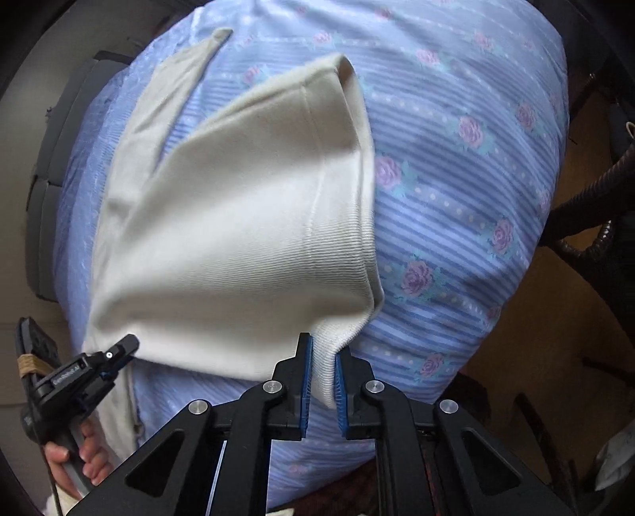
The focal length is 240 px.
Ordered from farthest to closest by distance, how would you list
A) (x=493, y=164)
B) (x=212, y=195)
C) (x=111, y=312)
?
(x=111, y=312) → (x=212, y=195) → (x=493, y=164)

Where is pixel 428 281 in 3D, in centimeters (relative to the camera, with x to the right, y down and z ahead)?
(5.2, 0.4, 11.3)

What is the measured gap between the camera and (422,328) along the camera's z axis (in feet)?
0.386

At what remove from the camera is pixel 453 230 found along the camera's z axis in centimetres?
10.8

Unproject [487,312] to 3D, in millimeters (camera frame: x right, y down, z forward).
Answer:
(94, 22, 115)

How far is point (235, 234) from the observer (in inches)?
5.15

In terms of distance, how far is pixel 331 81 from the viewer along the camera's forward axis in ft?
0.327

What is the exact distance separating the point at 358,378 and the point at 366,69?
0.554 ft

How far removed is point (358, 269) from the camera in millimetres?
100

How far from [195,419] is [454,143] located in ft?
0.537

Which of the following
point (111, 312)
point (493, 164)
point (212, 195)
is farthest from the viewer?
point (111, 312)

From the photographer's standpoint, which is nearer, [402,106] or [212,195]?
[402,106]

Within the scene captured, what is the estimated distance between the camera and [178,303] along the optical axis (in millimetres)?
158

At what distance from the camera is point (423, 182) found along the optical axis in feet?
0.366

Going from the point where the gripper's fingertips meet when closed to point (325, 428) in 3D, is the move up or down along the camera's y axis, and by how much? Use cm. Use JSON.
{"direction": "down", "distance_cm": 6.9}

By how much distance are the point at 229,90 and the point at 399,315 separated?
212 millimetres

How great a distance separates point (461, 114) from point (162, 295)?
0.775ft

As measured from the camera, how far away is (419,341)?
119 millimetres

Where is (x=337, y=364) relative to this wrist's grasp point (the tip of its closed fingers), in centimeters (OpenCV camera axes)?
(0.5, 0.0, -3.6)

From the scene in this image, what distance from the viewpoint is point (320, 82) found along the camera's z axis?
0.333 ft

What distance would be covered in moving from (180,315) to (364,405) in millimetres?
155

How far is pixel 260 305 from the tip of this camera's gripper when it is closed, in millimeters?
39

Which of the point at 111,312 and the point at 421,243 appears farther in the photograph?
the point at 111,312

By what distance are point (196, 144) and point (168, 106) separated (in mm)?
165

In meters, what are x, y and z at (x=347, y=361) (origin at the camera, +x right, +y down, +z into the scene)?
(0.010, 0.035, 0.095)

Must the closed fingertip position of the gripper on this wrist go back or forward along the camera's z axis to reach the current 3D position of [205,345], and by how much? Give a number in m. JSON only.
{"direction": "forward", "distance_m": 0.031}
